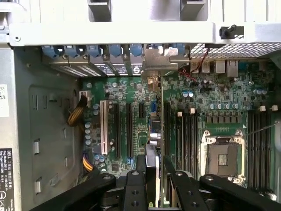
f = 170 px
camera-to-gpu located at [152, 159] distance: 5.3in.
straight-line distance the motherboard located at [211, 105] to the gpu located at [152, 159]: 7.3in.
camera-nearest of the surface at [7, 187] and the surface at [54, 73]: The surface at [7, 187].
farther from viewpoint the motherboard located at [211, 105] vs the surface at [22, 164]: The motherboard located at [211, 105].
the surface at [103, 181] camera depth: 3.8in.
